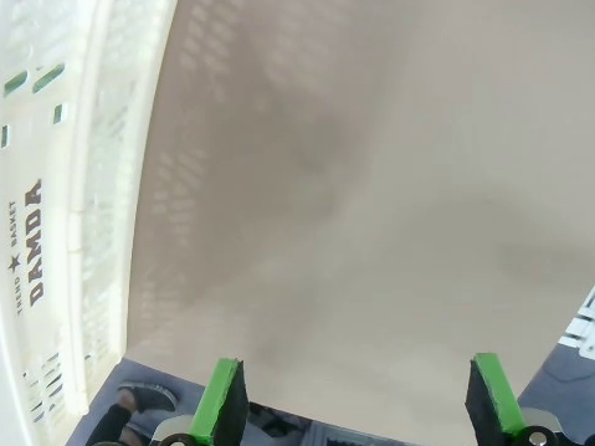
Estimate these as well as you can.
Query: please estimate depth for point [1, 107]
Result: 0.150 m
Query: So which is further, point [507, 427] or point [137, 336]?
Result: point [137, 336]
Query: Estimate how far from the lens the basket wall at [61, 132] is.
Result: 0.206 m
